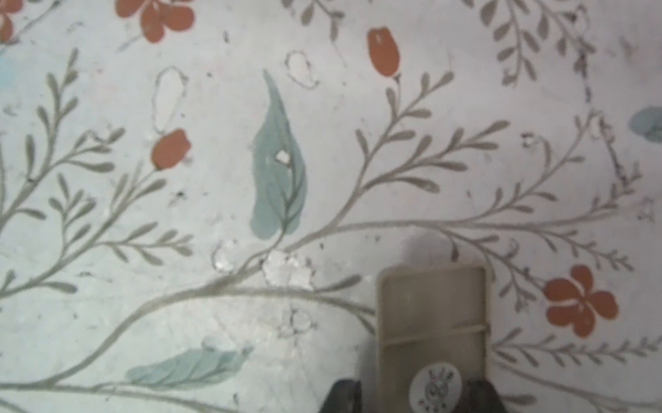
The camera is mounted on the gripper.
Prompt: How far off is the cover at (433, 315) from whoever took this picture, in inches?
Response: About 4 inches

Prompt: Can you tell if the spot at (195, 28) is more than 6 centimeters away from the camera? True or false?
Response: True

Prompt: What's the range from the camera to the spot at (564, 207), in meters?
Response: About 0.09 meters

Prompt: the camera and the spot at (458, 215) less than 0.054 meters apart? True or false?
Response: False

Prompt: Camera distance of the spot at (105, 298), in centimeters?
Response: About 12 centimeters

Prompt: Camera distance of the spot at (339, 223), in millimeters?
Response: About 101 millimeters

